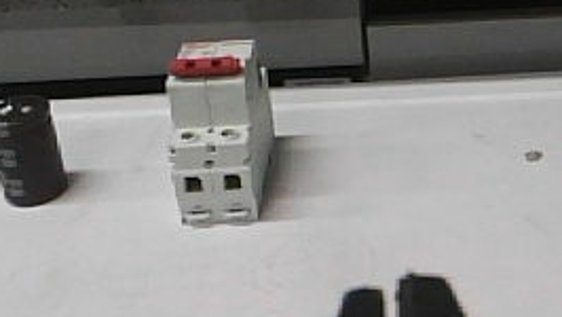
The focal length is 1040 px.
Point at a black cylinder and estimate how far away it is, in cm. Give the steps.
Location: (22, 134)
Opposite edges: (12, 99), (38, 203)
Apparent span = sqrt((38 - 12)^2 + (203 - 99)^2) = 107 px
Physical span ≈ 5.1 cm
Depth = focal length * physical span / apparent span = 1040 * 5.1 / 107 = 49.6 cm
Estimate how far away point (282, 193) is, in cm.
49.4
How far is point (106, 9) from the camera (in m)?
0.569
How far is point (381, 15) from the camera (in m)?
0.589
